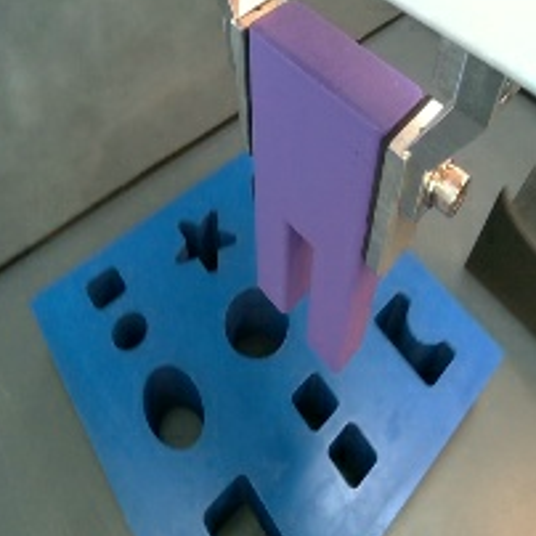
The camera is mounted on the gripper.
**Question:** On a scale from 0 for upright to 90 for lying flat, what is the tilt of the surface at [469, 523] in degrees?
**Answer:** 90 deg

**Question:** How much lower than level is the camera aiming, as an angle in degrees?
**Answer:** 53 deg

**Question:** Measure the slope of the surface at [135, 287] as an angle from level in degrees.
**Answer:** 1 deg

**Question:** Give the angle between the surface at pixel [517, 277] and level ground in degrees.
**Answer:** 89 deg

